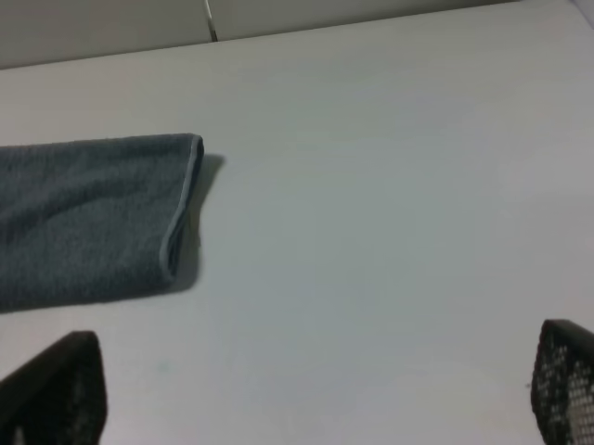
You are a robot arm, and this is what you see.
**Question:** Is the point at (502, 69) nearer to the point the photo was taken from than the point at (182, 427)? Return a boolean.
**Answer:** false

**Question:** Could you figure out which of the point at (397, 116) and the point at (357, 332) is farther away?
**Answer:** the point at (397, 116)

**Question:** How long would a straight line from the point at (516, 25) to the point at (397, 116) be?
**Answer:** approx. 0.201m

**Question:** Quick one: the point at (548, 134) or the point at (302, 39), which is farther out from the camera?
**Answer:** the point at (302, 39)

**Question:** How much is the distance from the point at (357, 332) to the point at (182, 427)?
**Answer:** approx. 0.136m

**Question:** Depth to the point at (516, 25), please.
**Answer:** approx. 0.633m

